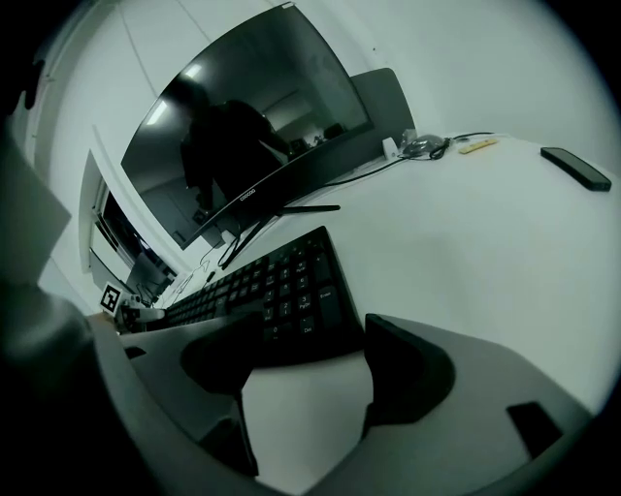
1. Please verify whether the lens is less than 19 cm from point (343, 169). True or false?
false
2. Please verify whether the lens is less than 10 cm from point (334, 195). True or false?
false
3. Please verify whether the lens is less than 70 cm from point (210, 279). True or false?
true
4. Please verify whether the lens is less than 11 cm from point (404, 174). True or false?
false
